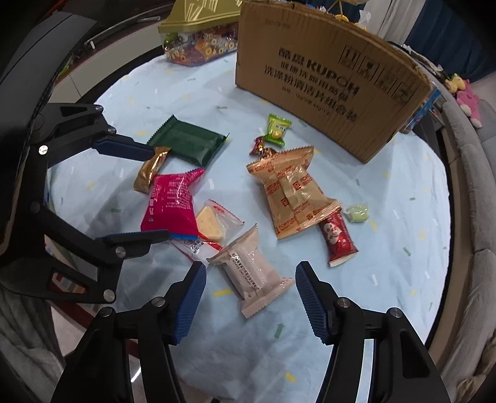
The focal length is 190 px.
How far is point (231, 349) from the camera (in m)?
0.138
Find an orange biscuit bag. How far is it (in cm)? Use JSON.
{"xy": [294, 192], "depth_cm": 16.0}
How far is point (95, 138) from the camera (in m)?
0.099
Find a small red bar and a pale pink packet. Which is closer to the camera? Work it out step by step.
Small red bar: at (336, 239), depth ≈ 16.6 cm
Pale pink packet: at (251, 270), depth ≈ 14.5 cm
Compare the depths: 14.5 < 16.6
Closer: pale pink packet
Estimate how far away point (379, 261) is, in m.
0.177
